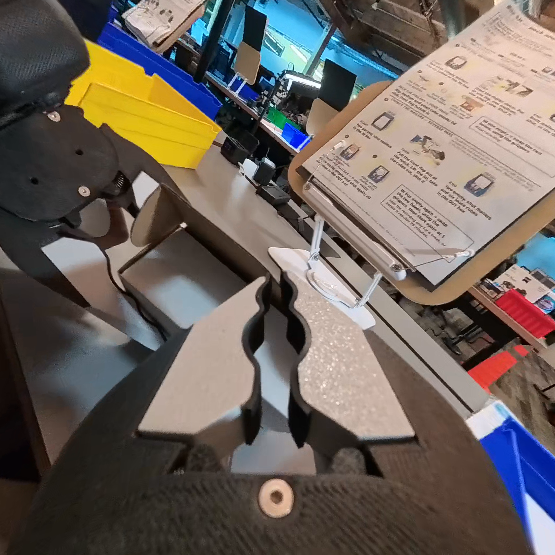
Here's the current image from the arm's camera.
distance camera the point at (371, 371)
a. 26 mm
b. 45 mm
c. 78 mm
c.
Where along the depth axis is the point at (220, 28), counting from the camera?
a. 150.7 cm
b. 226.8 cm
a.
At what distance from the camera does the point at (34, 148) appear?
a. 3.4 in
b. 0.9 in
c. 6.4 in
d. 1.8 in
c.
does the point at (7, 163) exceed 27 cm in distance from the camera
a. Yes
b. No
b.
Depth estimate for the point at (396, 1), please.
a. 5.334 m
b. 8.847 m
a.
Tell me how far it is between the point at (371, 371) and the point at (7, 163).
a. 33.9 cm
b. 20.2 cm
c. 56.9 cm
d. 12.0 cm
b.
